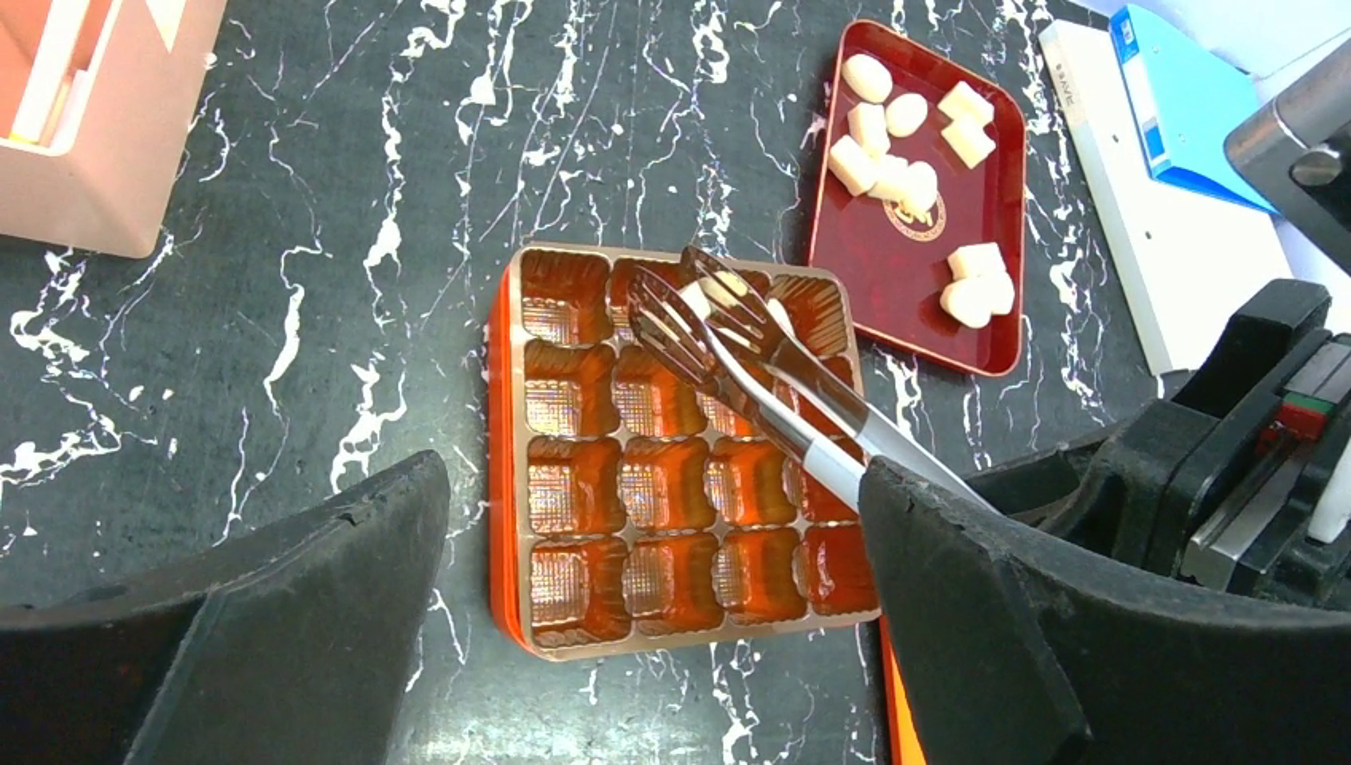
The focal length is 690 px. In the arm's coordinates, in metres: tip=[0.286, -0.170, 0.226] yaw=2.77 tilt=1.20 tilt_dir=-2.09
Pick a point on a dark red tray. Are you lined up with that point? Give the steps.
Dark red tray: pixel (880, 247)
Going straight down, the gripper lands at: (527, 529)
Error right in the picture ≈ 0.237 m
Error up in the picture ≈ 0.200 m
Picture right, in the arm's axes = (cos(yaw), sin(yaw)) = (cos(2.77), sin(2.77)) = (-0.932, 0.363)
Picture up, in the arm's axes = (-sin(yaw), cos(yaw)) = (-0.363, -0.932)
Move = error right · picture right + error up · picture up = 0.237 · (-0.932, 0.363) + 0.200 · (-0.363, -0.932) = (-0.293, -0.100) m
New position = tip + move = (0.286, -0.170) + (-0.293, -0.100) = (-0.007, -0.270) m
Length of the move = √((-0.293)² + (-0.100)²) = 0.310 m
Lined up (within 0.02 m)? 0.310 ≥ 0.02, so no
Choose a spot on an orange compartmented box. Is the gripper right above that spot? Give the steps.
Orange compartmented box: pixel (673, 542)
Going straight down, the gripper lands at: (527, 529)
Error right in the picture ≈ 0.078 m
Error up in the picture ≈ -0.001 m
Picture right, in the arm's axes = (cos(yaw), sin(yaw)) = (cos(2.77), sin(2.77)) = (-0.932, 0.363)
Picture up, in the arm's axes = (-sin(yaw), cos(yaw)) = (-0.363, -0.932)
Move = error right · picture right + error up · picture up = 0.078 · (-0.932, 0.363) + (-0.001) · (-0.363, -0.932) = (-0.072, 0.029) m
New position = tip + move = (0.286, -0.170) + (-0.072, 0.029) = (0.214, -0.141) m
Length of the move = √((-0.072)² + 0.029²) = 0.078 m
Lined up (within 0.02 m)? 0.078 ≥ 0.02, so no
